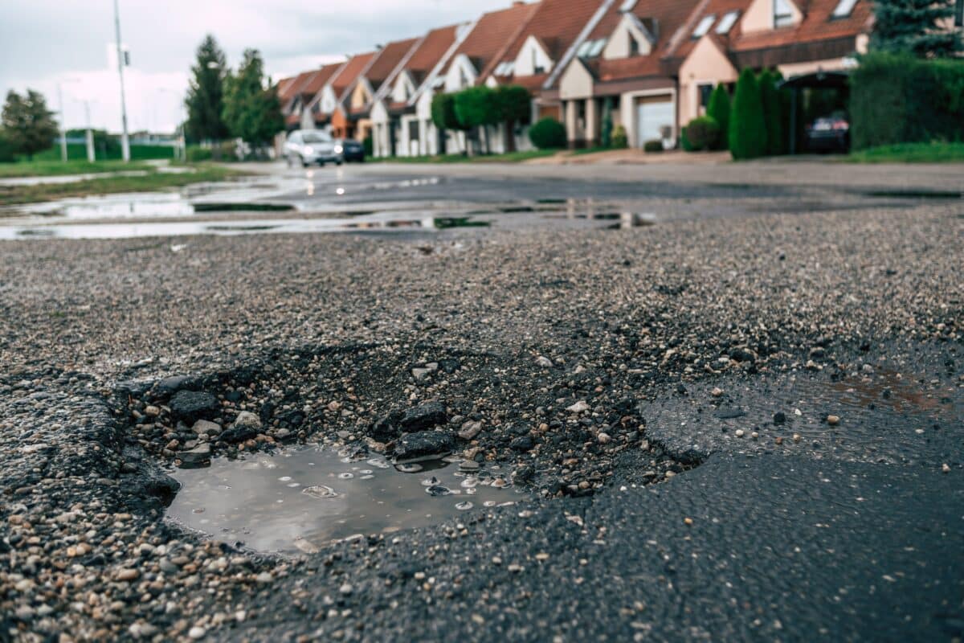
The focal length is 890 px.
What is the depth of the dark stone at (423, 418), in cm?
320.1
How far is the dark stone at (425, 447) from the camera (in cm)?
300.0
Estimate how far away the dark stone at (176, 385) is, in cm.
353.9
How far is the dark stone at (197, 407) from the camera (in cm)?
336.1
